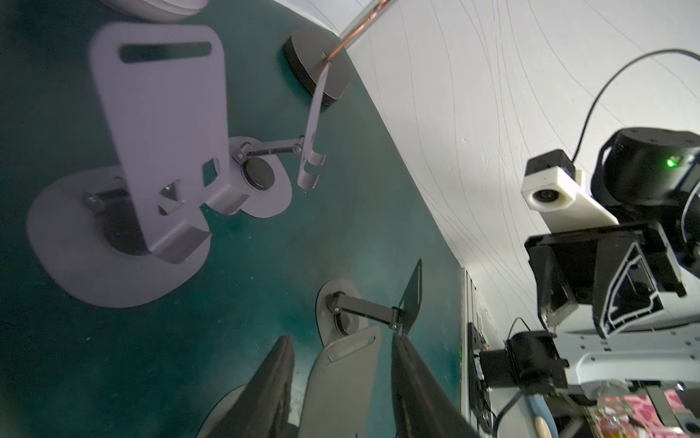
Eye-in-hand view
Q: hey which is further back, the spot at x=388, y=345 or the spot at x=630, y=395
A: spot at x=630, y=395
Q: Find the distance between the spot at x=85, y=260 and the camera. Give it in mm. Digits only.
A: 131
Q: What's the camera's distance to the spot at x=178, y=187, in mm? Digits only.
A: 113
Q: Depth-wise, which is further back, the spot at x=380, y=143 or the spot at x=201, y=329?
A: spot at x=380, y=143
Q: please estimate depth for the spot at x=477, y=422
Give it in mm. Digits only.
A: 426
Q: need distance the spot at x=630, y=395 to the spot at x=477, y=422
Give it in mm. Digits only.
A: 264
